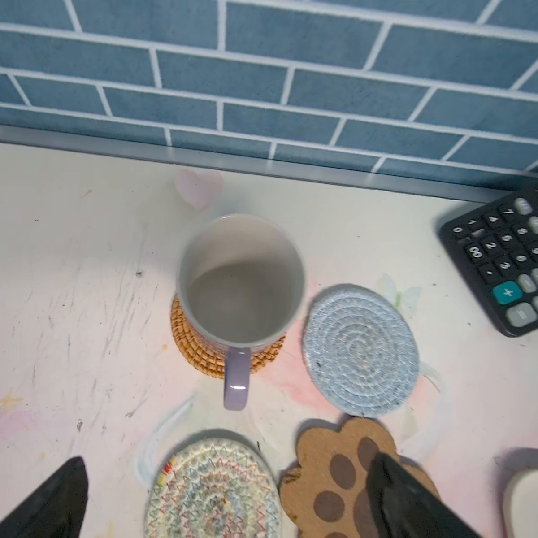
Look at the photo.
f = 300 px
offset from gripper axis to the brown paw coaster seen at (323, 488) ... 7.9 centimetres right / 15.3 centimetres down
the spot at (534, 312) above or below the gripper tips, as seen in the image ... above
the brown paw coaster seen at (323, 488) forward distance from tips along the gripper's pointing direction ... 8.9 centimetres
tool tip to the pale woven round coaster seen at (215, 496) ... 17.5 centimetres
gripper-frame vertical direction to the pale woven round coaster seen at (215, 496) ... down
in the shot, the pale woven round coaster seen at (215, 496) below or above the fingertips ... below
